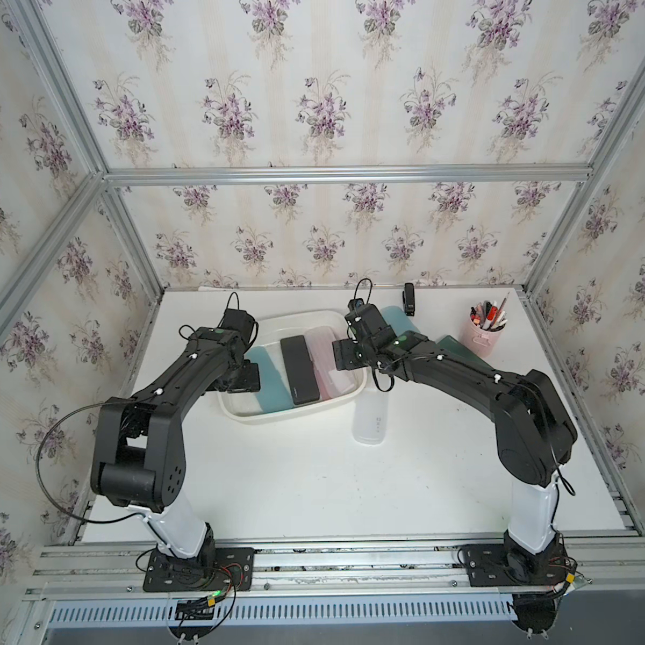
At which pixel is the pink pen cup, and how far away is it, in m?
(487, 320), 1.011 m
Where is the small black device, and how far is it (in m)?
(409, 296), 1.184 m
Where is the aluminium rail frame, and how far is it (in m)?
(626, 591), 0.761 m
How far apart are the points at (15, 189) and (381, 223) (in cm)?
82.1
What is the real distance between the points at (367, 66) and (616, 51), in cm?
50.5
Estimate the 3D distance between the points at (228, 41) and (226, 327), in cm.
57.0
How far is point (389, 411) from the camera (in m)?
0.96
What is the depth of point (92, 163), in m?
0.91
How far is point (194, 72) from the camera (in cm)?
81.7
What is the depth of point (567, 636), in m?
0.69
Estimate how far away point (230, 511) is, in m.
0.95
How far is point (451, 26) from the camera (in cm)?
77.5
